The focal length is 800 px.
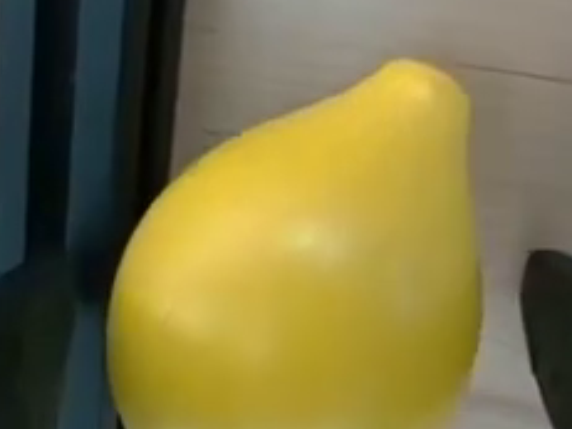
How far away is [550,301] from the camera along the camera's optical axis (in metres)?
0.100

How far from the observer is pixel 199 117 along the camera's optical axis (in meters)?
0.111

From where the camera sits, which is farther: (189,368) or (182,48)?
(182,48)

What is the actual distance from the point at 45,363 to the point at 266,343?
33 millimetres

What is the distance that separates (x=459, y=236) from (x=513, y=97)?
23mm

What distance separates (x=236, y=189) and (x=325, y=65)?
3.0 centimetres

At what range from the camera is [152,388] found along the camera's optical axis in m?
0.085

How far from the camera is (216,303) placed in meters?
0.081

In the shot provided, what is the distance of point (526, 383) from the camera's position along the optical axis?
0.113 m

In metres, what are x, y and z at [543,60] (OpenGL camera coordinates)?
(0.031, 0.019, -0.100)

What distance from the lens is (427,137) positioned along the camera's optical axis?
0.086 m

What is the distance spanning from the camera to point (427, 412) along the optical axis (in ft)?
0.294

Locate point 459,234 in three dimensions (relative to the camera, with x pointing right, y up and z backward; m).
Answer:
(0.018, -0.002, -0.089)

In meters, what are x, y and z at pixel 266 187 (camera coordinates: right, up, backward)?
(-0.002, 0.003, -0.082)

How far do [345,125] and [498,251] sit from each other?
3.5 centimetres

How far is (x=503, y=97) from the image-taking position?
0.334ft

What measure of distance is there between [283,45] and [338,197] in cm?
3.1

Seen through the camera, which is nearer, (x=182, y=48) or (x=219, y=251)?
(x=219, y=251)

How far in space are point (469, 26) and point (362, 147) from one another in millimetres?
27

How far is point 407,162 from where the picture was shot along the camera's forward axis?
0.085 meters

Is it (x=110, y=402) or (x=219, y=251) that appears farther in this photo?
(x=110, y=402)
